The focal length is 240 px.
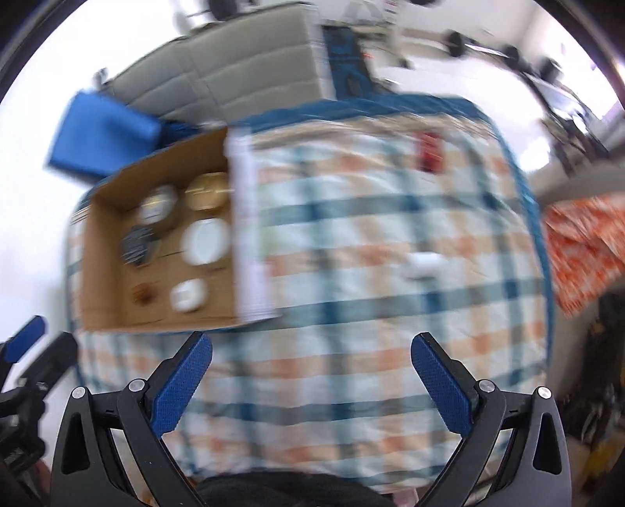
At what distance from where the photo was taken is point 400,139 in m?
0.338

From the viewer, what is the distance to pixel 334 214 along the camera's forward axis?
340 mm

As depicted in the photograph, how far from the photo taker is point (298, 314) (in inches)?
12.73

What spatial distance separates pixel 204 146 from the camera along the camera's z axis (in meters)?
0.298

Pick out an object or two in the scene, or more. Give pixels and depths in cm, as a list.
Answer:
- box [106, 250]: 33.0 cm

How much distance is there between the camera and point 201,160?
32.9 centimetres

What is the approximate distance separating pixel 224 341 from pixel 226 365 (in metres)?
0.037

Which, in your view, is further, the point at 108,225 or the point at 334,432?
the point at 108,225

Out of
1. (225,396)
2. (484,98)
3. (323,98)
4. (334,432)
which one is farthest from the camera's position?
(484,98)

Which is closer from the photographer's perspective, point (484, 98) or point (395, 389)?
point (395, 389)

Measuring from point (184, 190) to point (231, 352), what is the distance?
11.51 inches

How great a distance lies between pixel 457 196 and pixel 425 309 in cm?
18.5

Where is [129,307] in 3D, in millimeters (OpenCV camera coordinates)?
(-345, 81, 360)

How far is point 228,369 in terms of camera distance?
0.323 meters

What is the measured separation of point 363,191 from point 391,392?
0.293 m

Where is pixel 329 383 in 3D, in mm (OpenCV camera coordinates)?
(27, 163, 302)

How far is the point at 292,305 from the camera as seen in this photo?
32.6cm

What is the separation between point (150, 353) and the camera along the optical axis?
0.344 metres
